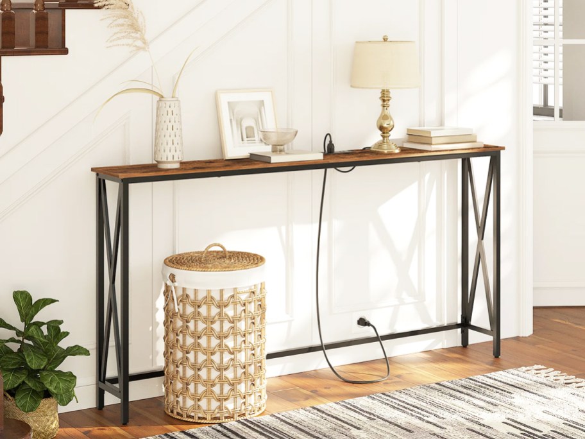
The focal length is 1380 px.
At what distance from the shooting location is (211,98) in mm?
5932

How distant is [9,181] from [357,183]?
188 cm

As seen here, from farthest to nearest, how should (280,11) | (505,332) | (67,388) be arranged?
(505,332) > (280,11) > (67,388)

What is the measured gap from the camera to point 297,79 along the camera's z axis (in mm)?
6259

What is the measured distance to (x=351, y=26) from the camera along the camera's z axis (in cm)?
642

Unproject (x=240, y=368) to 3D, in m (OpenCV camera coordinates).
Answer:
(-0.21, 0.59, 5.53)

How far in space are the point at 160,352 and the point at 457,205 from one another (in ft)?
6.26

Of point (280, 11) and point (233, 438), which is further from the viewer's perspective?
point (280, 11)

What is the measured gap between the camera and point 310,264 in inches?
255

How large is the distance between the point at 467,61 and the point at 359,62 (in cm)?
101

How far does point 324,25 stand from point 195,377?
1.81 m

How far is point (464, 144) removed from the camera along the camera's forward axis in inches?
257

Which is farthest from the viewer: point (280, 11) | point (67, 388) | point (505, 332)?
point (505, 332)

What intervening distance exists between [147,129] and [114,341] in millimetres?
889

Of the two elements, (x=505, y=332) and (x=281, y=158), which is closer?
(x=281, y=158)

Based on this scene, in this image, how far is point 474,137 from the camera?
6580 mm

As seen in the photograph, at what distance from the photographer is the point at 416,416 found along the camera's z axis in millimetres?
5503

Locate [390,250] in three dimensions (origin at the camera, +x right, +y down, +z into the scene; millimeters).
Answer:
(485, 153, 6821)

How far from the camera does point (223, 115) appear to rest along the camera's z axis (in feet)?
19.4

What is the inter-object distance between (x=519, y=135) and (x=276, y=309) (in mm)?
1766

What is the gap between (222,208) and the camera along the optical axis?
19.9 ft

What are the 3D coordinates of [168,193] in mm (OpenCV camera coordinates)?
(-526, -110, 5860)

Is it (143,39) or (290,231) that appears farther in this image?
(290,231)
